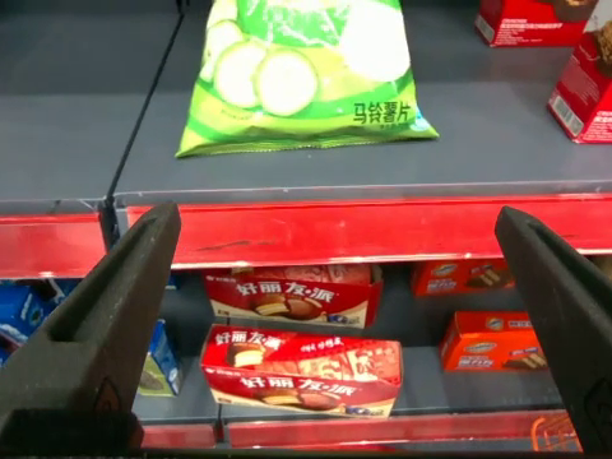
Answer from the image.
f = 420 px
Let me know the depth of the green chip bag near (301,70).
A) 36.2 cm B) 25.3 cm
B) 25.3 cm
Let me know the depth of point (485,360).
A) 58.7 cm B) 38.3 cm
A) 58.7 cm
Let me know the depth of point (87,148).
A) 29.5 cm B) 54.3 cm
A) 29.5 cm
Let me know the depth of point (491,398).
A) 58.6 cm B) 110.0 cm
A) 58.6 cm
Let me know the depth of point (32,262).
A) 14.4 cm B) 26.8 cm C) 7.7 cm
B) 26.8 cm
Let me know the depth of point (445,287).
A) 68.0 cm B) 48.4 cm
A) 68.0 cm
Estimate the camera's range to point (603,94).
A) 25.8 cm B) 15.1 cm C) 44.0 cm D) 8.9 cm
A) 25.8 cm
